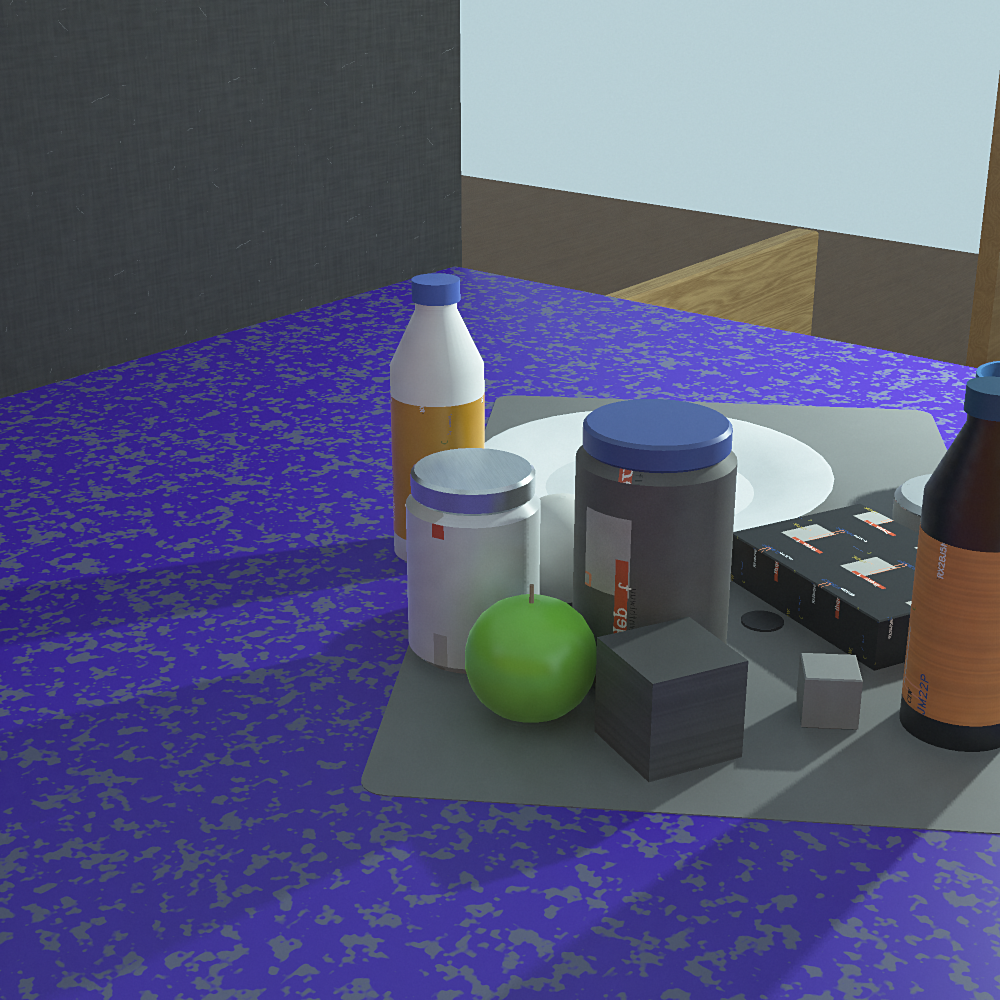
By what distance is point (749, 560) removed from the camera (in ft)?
3.24

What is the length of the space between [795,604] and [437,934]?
1.182ft

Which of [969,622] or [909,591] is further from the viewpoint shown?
[909,591]

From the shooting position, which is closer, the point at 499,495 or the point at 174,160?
the point at 499,495

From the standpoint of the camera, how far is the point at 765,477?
115.6cm

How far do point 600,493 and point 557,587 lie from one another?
0.446 ft

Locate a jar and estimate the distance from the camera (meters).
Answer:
(654, 516), 0.817 meters

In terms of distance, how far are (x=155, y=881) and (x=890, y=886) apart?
1.073 feet

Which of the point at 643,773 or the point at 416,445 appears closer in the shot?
the point at 643,773

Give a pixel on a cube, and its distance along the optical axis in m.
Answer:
[829,691], 0.831 m

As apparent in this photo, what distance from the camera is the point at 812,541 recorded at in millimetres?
989

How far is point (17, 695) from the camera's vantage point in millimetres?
873

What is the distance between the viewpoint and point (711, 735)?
31.46 inches

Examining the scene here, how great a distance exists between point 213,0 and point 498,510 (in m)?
0.77

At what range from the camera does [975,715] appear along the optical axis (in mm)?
810

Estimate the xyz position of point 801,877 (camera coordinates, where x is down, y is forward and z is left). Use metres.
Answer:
(0.169, 0.719, -0.135)

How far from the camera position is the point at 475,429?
1.01 meters

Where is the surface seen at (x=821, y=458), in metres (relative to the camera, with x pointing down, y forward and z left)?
(-0.030, 1.158, -0.232)

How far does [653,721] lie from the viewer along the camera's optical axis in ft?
2.56
